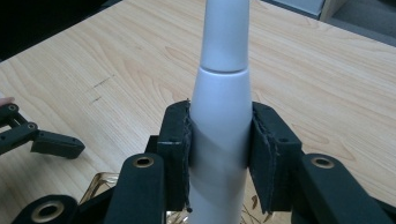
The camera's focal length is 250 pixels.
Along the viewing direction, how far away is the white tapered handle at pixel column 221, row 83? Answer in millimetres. 81 millimetres
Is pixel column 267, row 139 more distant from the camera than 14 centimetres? no
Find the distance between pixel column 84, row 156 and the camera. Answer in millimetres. 243 millimetres
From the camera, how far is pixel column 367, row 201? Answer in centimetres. 5.6 centimetres
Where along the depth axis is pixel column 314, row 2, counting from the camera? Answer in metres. 1.229 metres
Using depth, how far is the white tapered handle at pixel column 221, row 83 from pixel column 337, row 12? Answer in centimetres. 158.3 centimetres
